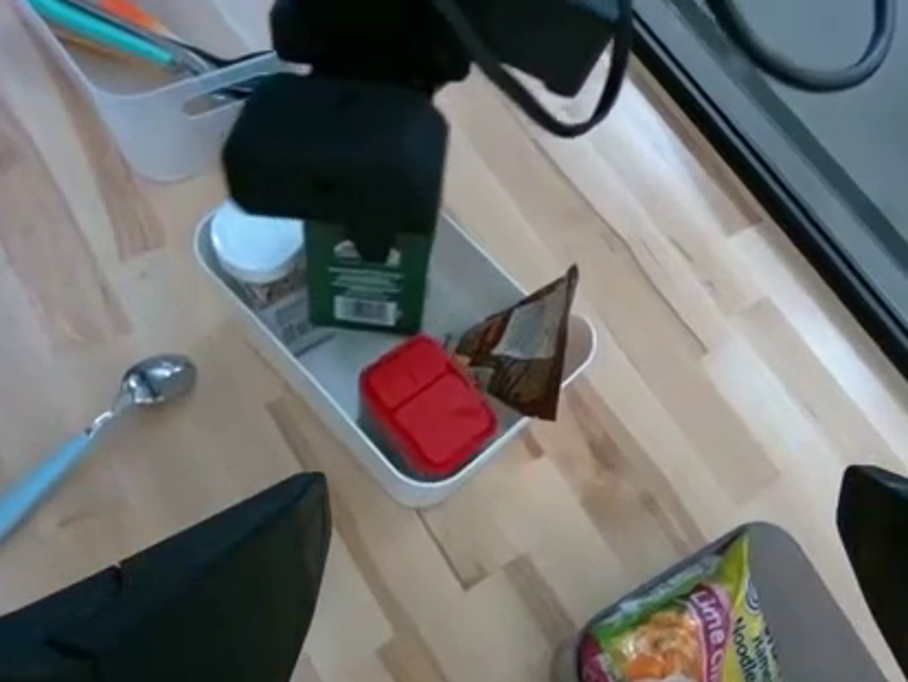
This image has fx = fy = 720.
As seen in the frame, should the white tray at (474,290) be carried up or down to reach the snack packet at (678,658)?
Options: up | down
down
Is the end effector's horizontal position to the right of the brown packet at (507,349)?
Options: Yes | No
Yes
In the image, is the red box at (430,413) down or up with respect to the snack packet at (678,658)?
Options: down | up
up
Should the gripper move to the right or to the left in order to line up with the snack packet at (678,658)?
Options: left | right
right
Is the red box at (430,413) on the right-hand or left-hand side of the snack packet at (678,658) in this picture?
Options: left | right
left
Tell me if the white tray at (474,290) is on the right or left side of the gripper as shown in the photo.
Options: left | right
left
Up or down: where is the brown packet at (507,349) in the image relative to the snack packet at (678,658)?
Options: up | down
up
